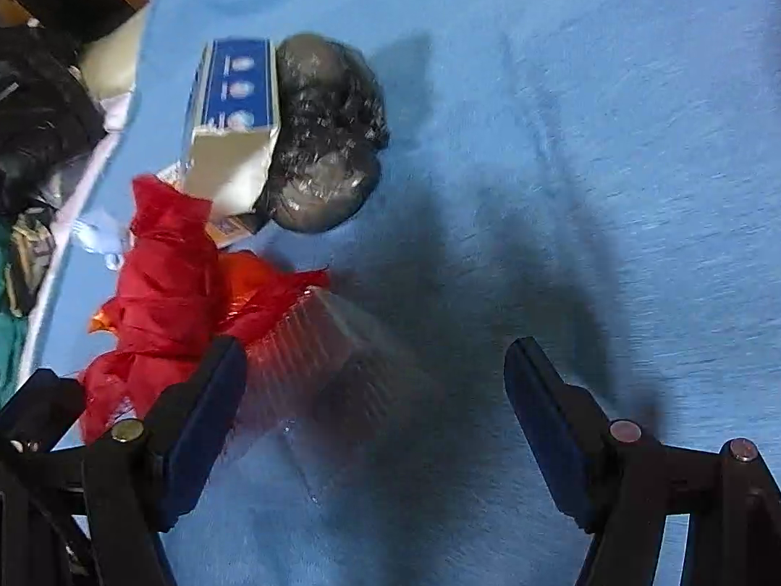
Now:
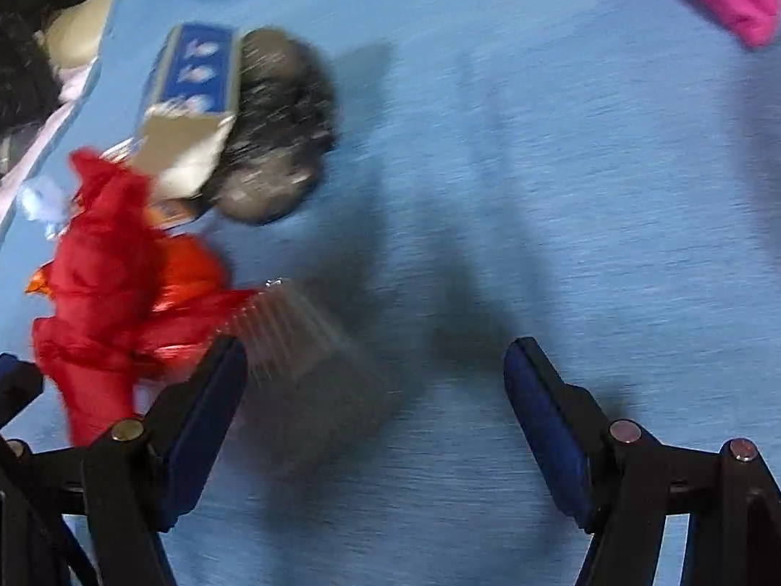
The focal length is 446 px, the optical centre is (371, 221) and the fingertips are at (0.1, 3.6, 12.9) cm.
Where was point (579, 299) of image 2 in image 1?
[646, 277]
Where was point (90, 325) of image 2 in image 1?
[153, 348]
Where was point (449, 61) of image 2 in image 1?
[489, 45]
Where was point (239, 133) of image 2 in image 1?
[287, 143]
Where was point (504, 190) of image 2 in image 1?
[560, 172]
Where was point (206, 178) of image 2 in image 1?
[260, 192]
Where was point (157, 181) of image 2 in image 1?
[211, 200]
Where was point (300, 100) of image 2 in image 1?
[344, 103]
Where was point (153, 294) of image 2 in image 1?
[214, 313]
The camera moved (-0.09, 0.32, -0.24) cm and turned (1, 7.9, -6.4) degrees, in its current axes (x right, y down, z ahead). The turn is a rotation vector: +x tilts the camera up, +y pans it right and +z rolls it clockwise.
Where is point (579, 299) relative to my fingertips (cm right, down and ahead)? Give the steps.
In image 1: (646, 277)
Lens distortion: too large to triangulate
Estimated depth ~ 14.2 cm
Right of the camera ~ 7.3 cm
Down from the camera ~ 2.7 cm
Offset = (right, down, depth) - fingertips = (7.3, 2.7, 14.2) - (0.1, 3.6, 12.9) = (7.2, -0.9, 1.3) cm
Between the fingers? no
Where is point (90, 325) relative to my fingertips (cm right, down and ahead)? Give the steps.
In image 1: (153, 348)
Lens distortion: too large to triangulate
Estimated depth ~ 12.8 cm
Right of the camera ~ -9.7 cm
Down from the camera ~ 3.6 cm
Offset = (right, down, depth) - fingertips = (-9.7, 3.6, 12.8) - (0.1, 3.6, 12.9) = (-9.8, 0.0, -0.1) cm
Between the fingers? no
